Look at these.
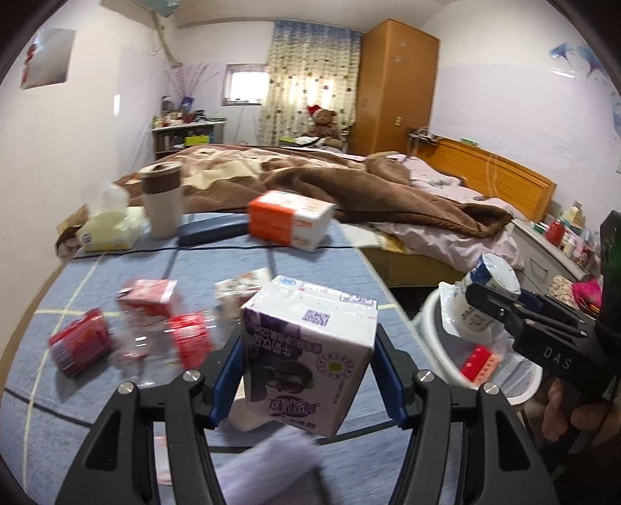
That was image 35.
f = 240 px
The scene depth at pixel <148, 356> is 20 cm.
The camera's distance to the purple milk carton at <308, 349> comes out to 9 cm.
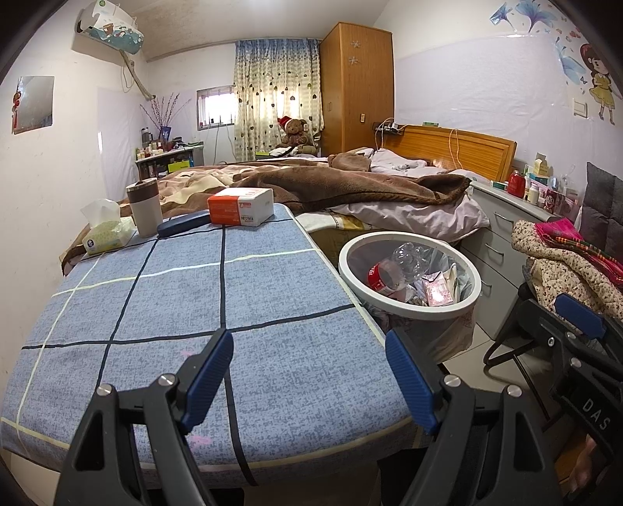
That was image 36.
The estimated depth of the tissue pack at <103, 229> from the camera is 42 cm.
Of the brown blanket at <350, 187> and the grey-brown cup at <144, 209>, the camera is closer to the grey-brown cup.
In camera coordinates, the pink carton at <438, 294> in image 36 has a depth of 31 cm.
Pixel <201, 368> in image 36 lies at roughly 8 cm from the camera.
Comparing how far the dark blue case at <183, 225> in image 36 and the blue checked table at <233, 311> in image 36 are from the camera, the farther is the dark blue case.
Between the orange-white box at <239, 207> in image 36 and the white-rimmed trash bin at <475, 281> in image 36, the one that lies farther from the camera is the orange-white box.
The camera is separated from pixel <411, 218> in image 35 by 71 cm.
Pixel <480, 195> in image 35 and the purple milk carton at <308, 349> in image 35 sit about 144 cm from each other.
